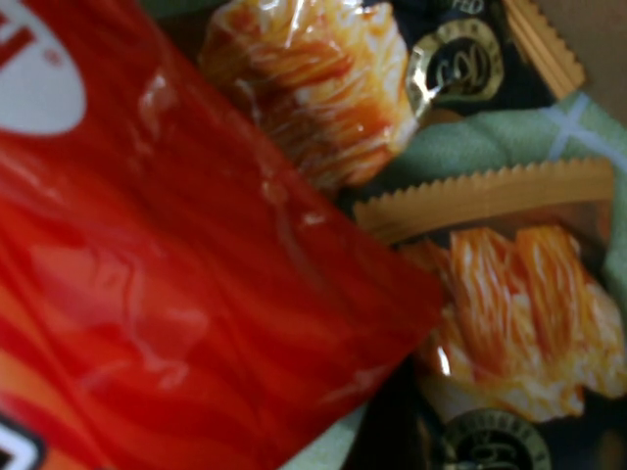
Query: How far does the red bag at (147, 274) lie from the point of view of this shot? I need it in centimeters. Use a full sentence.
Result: The distance between the lens and the red bag at (147, 274) is 6 cm.
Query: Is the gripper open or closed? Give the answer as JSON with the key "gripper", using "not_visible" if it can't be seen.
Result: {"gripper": "not_visible"}
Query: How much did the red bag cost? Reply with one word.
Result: Unknown
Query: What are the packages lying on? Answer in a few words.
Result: A green cloth with pale lines
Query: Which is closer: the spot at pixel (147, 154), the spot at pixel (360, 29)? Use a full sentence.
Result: Out of the spot at pixel (147, 154) and the spot at pixel (360, 29), closest to the camera is the spot at pixel (147, 154).
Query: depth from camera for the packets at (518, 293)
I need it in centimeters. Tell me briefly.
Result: The packets at (518, 293) are at a depth of 11 cm.
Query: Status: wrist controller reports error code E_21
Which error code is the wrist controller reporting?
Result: The wrist controller is reporting error code E_21.
